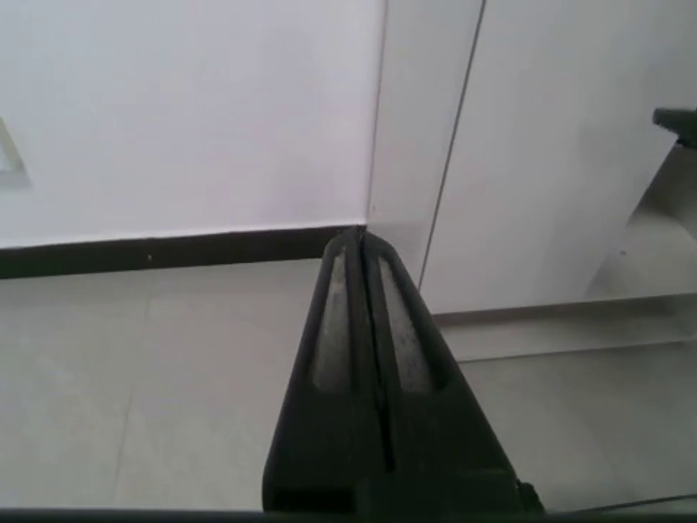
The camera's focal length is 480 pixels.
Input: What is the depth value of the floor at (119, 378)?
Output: 23.4 in
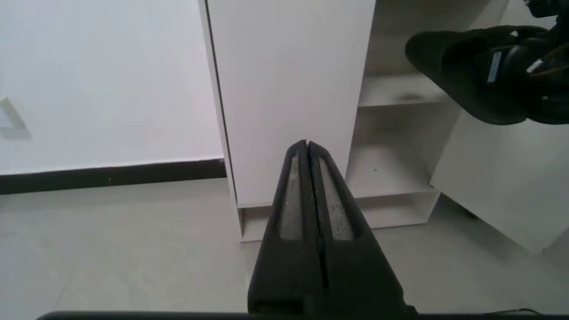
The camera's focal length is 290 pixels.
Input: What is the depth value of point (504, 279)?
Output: 23.5 in
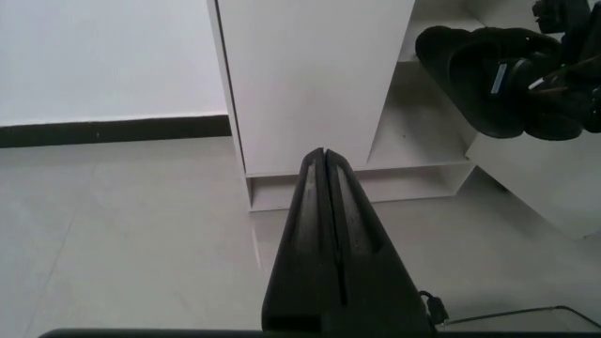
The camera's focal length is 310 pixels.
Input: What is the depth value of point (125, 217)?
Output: 23.5 in
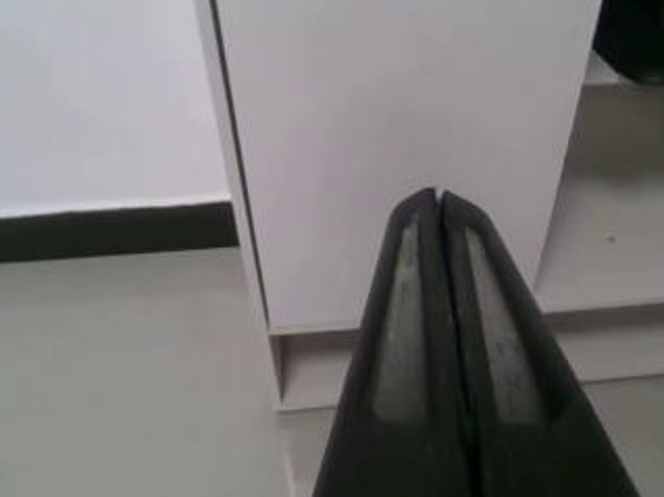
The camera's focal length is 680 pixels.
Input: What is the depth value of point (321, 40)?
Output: 14.5 in
